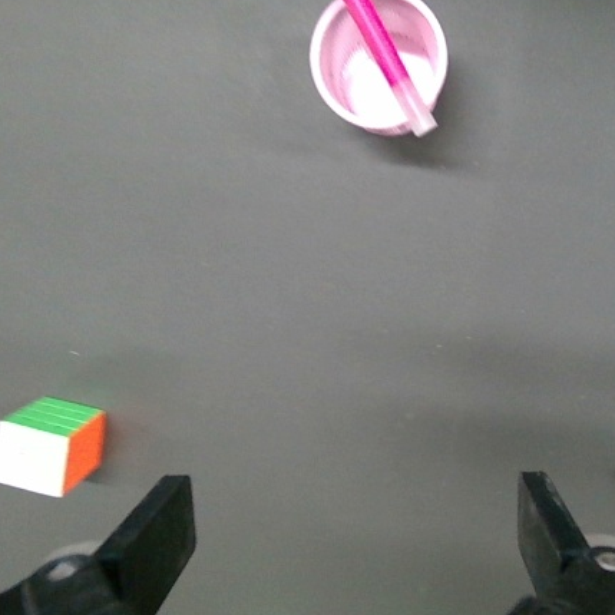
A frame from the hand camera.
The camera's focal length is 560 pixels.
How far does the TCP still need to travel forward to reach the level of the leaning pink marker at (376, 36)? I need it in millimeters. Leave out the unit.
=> 194
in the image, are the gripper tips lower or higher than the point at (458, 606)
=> higher
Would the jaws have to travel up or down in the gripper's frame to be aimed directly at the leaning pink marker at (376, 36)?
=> up
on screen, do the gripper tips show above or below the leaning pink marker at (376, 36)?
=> below
